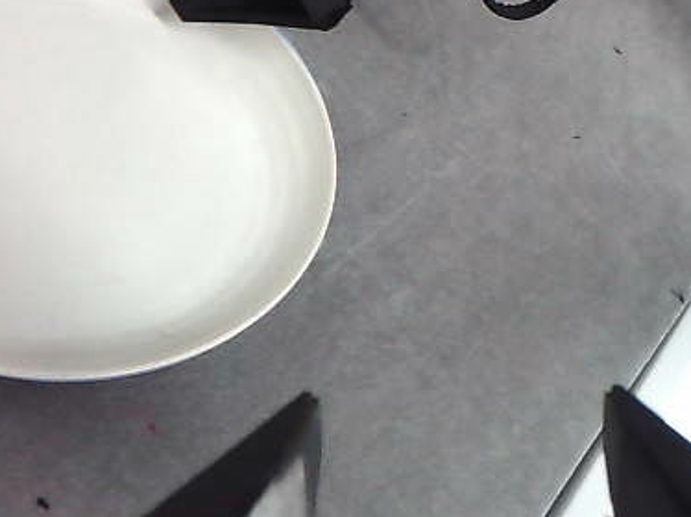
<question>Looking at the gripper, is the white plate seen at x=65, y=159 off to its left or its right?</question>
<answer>Left</answer>
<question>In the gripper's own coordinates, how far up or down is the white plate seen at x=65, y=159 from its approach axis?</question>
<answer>Down: 0.024 metres</answer>
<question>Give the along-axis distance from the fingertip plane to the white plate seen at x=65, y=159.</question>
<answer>Approximately 0.208 metres</answer>
